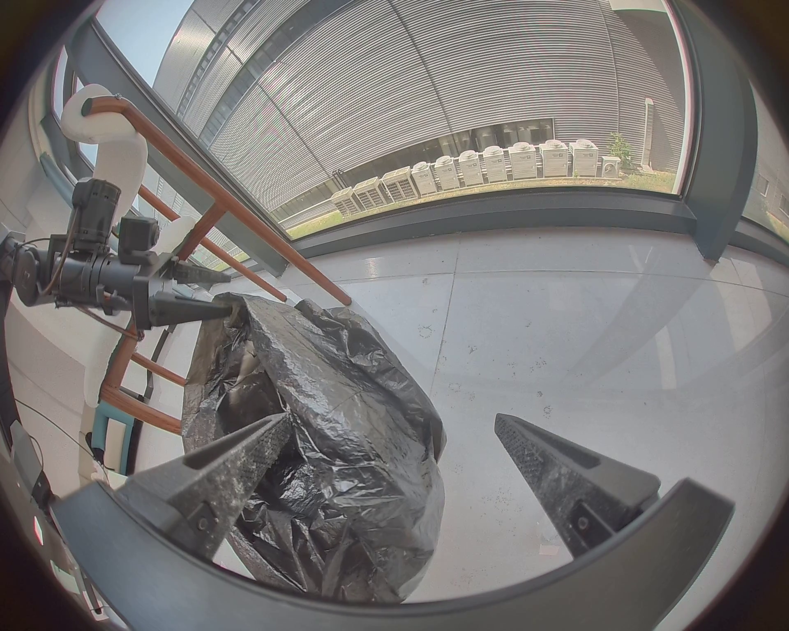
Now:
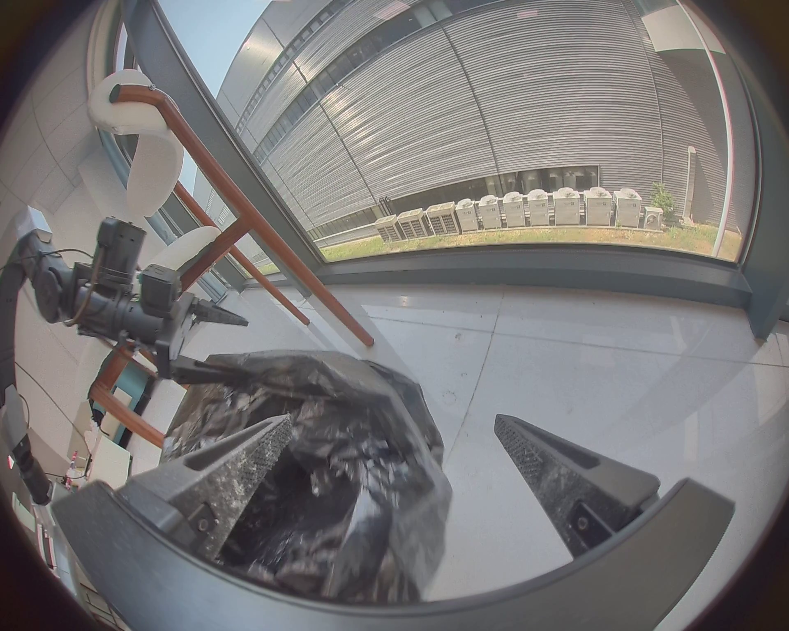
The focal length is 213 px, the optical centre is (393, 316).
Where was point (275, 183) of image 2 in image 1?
[230, 171]
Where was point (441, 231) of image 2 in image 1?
[399, 197]
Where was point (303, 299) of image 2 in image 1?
[276, 279]
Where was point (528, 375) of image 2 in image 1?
[489, 302]
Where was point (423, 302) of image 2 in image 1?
[390, 258]
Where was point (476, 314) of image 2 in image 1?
[438, 260]
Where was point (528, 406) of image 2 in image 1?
[492, 325]
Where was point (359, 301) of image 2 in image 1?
[331, 269]
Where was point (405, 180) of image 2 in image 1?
[359, 150]
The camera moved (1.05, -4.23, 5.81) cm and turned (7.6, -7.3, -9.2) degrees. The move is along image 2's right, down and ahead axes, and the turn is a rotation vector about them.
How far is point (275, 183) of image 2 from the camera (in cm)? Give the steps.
Same point in image 1: (230, 171)
Lens distortion: too large to triangulate
Estimated depth ≈ 70.9 cm
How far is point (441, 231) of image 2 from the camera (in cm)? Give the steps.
Same point in image 1: (399, 197)
Lens distortion: too large to triangulate
Estimated depth ≈ 57.2 cm
